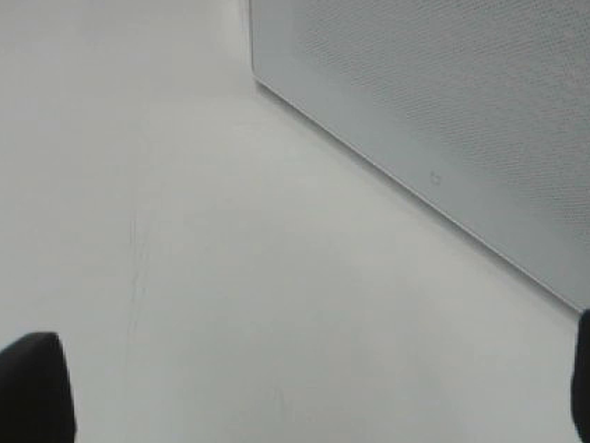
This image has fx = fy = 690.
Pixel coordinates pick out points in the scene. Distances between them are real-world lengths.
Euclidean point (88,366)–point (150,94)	228 mm
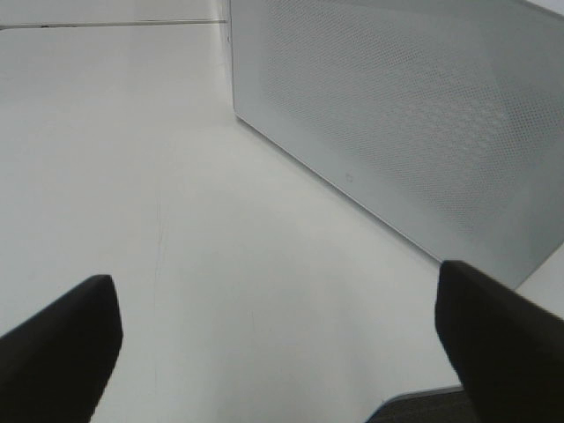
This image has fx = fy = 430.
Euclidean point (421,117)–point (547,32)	106 mm
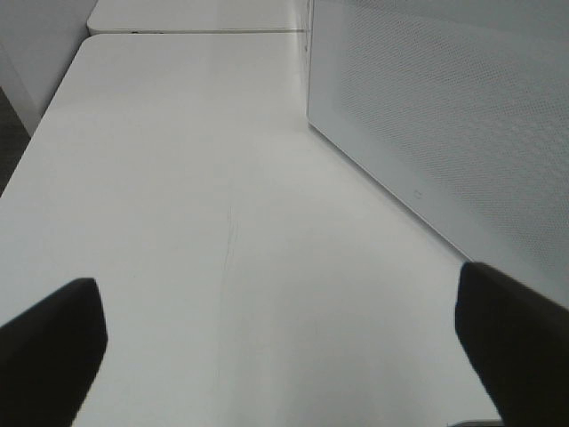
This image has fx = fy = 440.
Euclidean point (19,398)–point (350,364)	309 mm
